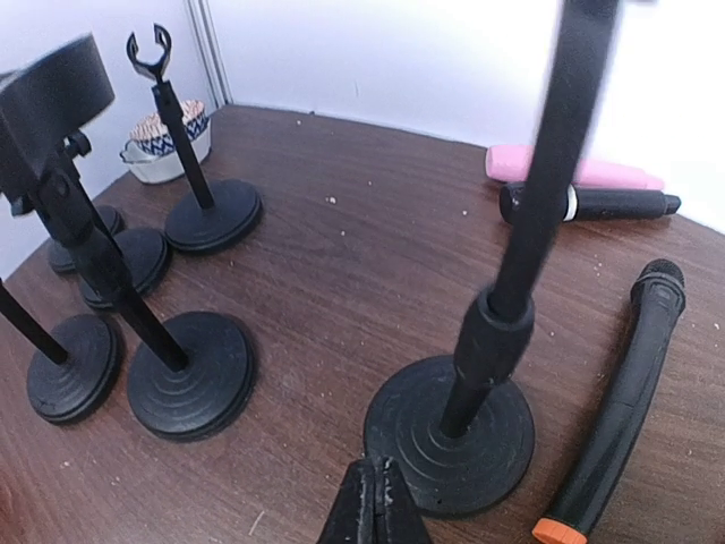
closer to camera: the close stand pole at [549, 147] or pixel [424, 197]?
the close stand pole at [549, 147]
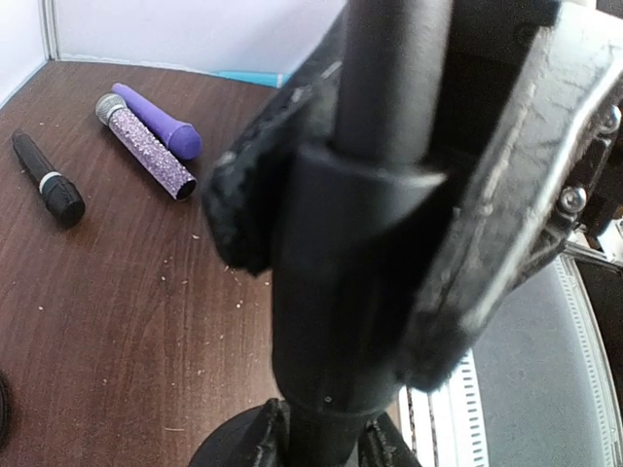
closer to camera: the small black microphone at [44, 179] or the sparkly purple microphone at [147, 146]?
the small black microphone
